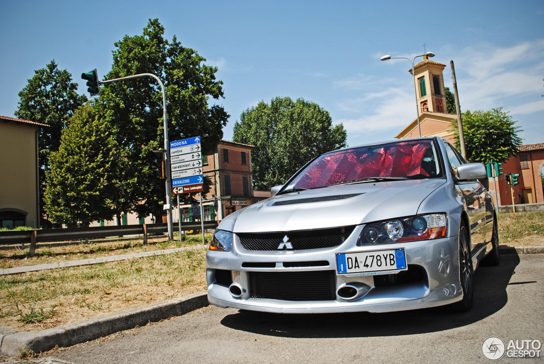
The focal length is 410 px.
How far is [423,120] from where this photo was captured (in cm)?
5431

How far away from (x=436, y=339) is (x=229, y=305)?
60.8 inches

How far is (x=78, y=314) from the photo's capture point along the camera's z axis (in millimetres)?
3969

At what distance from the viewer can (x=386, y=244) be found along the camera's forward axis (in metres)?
2.74

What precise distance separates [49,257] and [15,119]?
22683 mm

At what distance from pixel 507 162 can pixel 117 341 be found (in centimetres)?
5416

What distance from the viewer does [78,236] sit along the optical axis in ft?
41.8

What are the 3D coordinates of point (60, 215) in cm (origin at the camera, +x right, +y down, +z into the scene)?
(-1357, 216, 2612)

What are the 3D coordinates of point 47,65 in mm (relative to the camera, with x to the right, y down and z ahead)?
(-20438, -10596, 36969)

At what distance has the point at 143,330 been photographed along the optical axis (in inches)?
146

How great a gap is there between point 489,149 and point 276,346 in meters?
35.7

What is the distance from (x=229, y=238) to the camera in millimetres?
3406

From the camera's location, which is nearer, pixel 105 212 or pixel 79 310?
pixel 79 310

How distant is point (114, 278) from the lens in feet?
20.3

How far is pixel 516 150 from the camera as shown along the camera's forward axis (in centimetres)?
3441

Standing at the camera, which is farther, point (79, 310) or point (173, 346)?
point (79, 310)

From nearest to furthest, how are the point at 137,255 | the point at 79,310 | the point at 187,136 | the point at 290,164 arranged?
1. the point at 79,310
2. the point at 137,255
3. the point at 187,136
4. the point at 290,164

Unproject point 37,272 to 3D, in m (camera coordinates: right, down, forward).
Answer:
(-4.69, 1.81, 8.12)

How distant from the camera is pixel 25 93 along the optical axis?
3562 cm

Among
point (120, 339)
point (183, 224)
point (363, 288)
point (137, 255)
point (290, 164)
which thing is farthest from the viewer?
point (290, 164)

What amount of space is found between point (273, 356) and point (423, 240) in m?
1.26

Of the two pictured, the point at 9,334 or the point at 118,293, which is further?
the point at 118,293

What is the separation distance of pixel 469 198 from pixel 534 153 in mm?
55119
